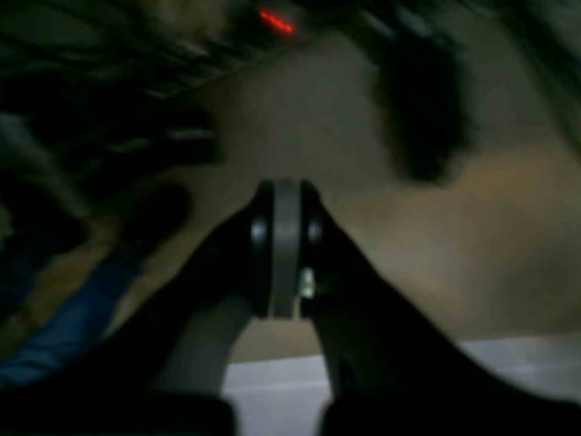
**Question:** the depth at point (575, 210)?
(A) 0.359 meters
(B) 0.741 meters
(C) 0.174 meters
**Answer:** (B)

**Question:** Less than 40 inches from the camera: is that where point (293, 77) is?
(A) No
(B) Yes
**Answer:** (B)

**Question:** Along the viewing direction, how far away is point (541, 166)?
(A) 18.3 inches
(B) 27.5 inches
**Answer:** (B)

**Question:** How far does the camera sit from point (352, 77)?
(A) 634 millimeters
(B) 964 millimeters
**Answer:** (A)

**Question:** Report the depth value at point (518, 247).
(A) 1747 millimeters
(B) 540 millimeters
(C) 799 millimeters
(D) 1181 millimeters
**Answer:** (C)

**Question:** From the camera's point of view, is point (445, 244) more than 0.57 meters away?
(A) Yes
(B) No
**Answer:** (A)

